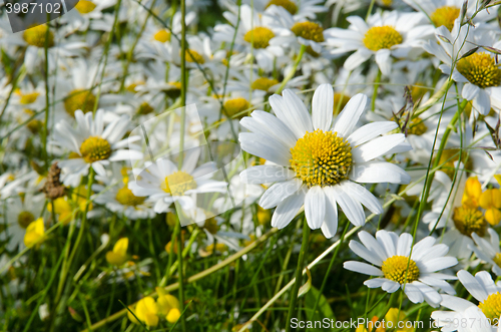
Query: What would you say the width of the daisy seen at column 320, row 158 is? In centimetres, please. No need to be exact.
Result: 4
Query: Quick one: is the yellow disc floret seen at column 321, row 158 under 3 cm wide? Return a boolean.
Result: True
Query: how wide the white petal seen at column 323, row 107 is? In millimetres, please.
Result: 6
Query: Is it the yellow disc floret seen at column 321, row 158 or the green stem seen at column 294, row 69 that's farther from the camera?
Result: green stem
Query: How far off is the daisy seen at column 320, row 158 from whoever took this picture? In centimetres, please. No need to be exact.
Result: 16
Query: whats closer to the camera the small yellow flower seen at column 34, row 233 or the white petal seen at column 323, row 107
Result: white petal
